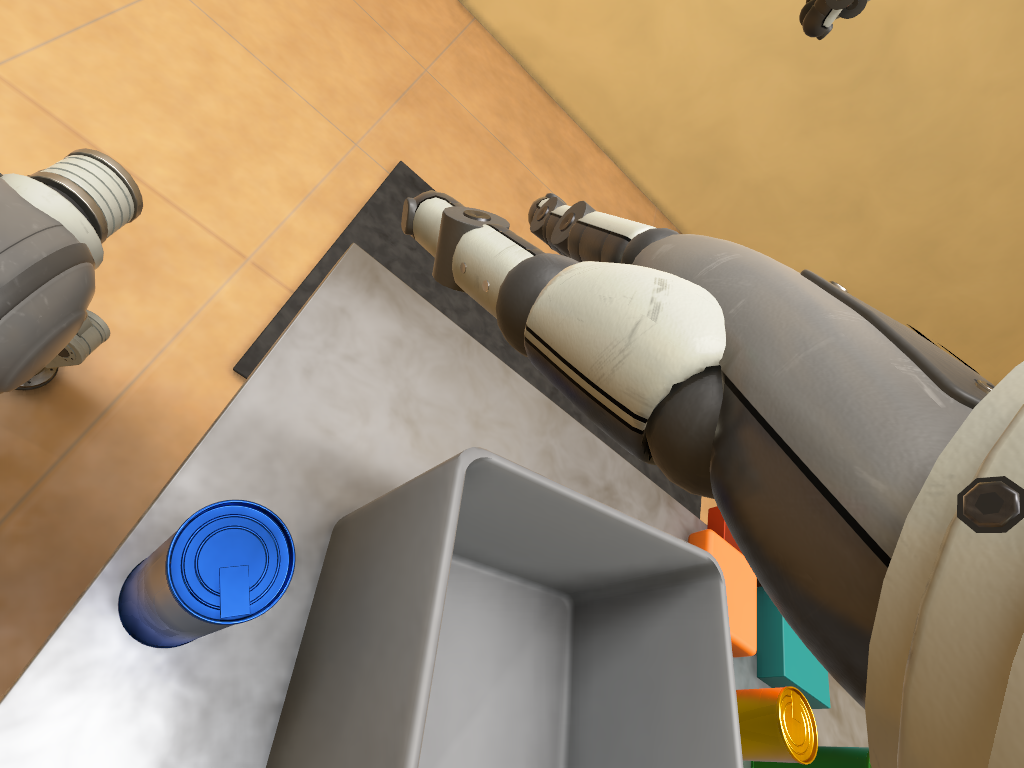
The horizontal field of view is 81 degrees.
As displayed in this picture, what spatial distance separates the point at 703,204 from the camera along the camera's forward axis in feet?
9.658

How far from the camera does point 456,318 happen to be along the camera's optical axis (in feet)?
5.864

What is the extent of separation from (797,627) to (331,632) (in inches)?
15.15

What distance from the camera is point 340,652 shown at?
0.368 metres

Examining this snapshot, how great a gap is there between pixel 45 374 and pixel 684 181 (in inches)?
103.80

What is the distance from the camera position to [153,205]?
1.344m

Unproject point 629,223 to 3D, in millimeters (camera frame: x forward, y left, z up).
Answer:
(128, -25, 34)

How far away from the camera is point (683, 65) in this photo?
2526 mm

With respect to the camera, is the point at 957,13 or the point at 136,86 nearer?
the point at 136,86

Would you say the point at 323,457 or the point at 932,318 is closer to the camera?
the point at 323,457

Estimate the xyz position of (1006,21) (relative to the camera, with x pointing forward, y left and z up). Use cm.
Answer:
(214.9, -176.5, 129.4)

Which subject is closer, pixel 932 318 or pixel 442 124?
pixel 442 124

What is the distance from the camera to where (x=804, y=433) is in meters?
0.061

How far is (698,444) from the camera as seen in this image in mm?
75

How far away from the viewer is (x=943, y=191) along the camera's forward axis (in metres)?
2.612

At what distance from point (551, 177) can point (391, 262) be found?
1.054 metres

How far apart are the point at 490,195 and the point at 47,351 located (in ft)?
5.524

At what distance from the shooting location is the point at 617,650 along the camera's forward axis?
20.50 inches

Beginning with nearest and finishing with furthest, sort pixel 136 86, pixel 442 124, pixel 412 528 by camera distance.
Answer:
pixel 412 528, pixel 136 86, pixel 442 124

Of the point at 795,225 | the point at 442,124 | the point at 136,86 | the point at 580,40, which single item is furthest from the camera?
the point at 795,225

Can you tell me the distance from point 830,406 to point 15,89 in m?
1.713

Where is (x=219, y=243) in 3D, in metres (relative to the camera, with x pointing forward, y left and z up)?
(1.410, 0.685, 0.329)

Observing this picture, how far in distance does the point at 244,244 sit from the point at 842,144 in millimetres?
2453
